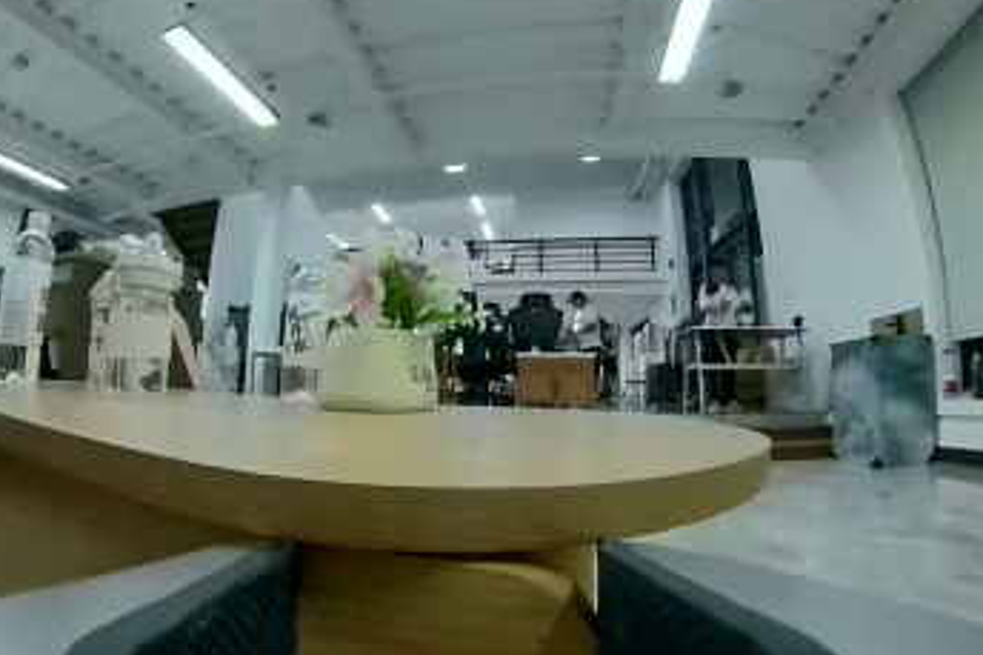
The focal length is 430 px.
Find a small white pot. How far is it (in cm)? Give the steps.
Location: (372, 370)
Endpoints: (321, 368), (432, 368)
Apparent span = 432 − 321 = 111 px
Physical span ≈ 10.5 cm
Depth = focal length × physical span ÷ apparent span = 430 × 10.5 ÷ 111 = 40.7 cm
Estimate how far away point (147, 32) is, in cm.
239.9
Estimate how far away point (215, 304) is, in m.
4.490
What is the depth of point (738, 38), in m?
2.328
